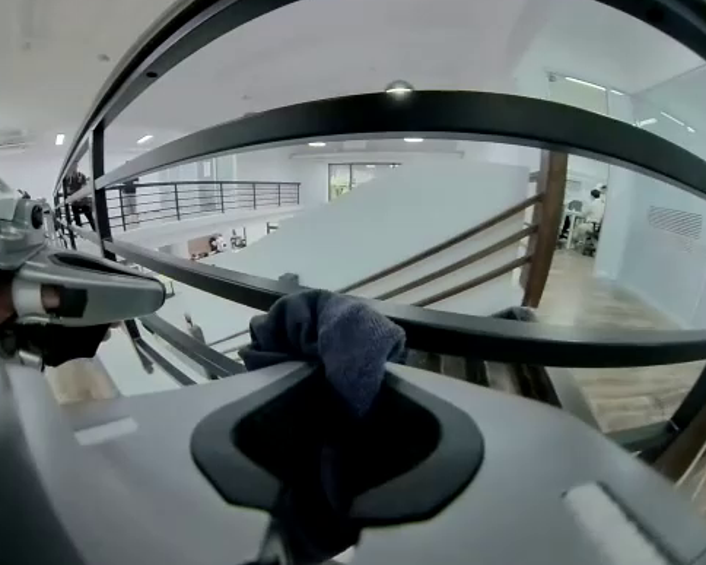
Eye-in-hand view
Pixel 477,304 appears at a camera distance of 59.8 in.
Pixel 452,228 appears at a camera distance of 55.8 in.
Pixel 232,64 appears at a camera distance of 106.5 in.
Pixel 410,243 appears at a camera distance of 61.4 in.
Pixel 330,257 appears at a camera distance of 72.8 in.
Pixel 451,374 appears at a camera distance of 49.6 in.
